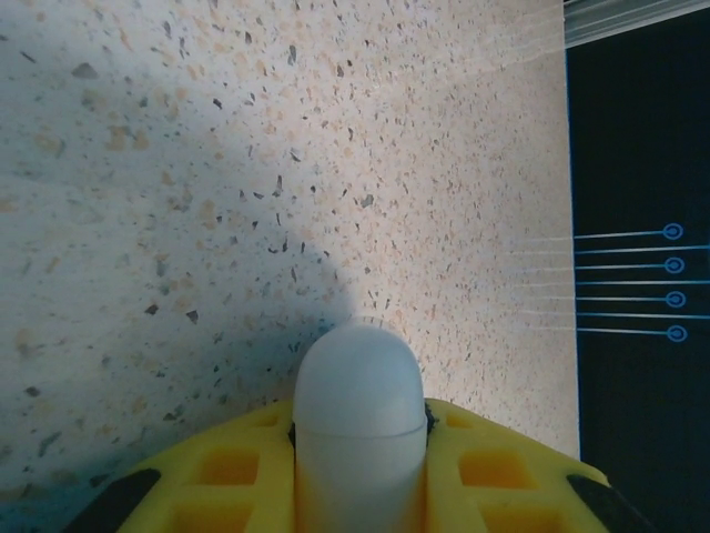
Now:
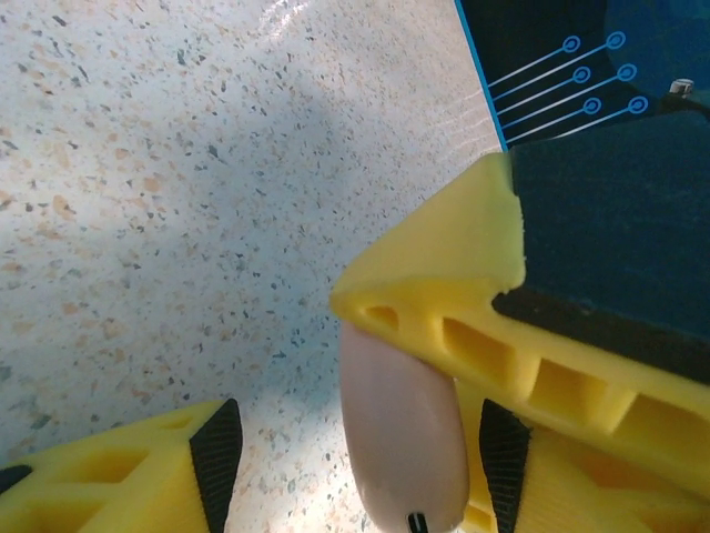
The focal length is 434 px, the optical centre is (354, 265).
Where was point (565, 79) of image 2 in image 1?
[655, 262]
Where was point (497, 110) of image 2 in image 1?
[576, 264]
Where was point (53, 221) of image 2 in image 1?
out of view
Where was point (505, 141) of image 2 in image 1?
[576, 297]
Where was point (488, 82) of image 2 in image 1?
[575, 234]
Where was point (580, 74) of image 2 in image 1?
[673, 264]
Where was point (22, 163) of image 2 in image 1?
out of view
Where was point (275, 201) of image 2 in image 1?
out of view
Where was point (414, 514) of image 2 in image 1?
on the gripper
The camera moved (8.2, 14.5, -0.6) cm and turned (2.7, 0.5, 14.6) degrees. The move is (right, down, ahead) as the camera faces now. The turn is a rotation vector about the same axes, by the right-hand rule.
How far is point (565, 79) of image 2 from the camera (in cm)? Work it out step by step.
In image 1: (655, 262)
Lens distortion: small
With the camera's turn undone = (655, 262) rotated by (-2.7, -0.5, -14.6) degrees = (641, 208)
Shift in y = 208 - 79 = 129 px
Pixels from centre = 208 - 265 = -57 px
Depth = (focal length × move down - pixels from centre × move ahead) / shift = (434 × 14.5 - (-57) × (-0.6)) / 129 = (6293 - 34.2) / 129 = 6258.8 / 129 = 48.5 cm
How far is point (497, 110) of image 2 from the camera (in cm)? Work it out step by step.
In image 1: (576, 264)
Lens distortion: small
With the camera's turn undone = (576, 264) rotated by (-2.7, -0.5, -14.6) degrees = (566, 229)
Shift in y = 229 - 110 = 119 px
Pixels from centre = 229 - 265 = -36 px
Depth = (focal length × move down - pixels from centre × move ahead) / shift = (434 × 14.5 - (-36) × (-0.6)) / 119 = (6293 - 21.6) / 119 = 6271.4 / 119 = 52.7 cm
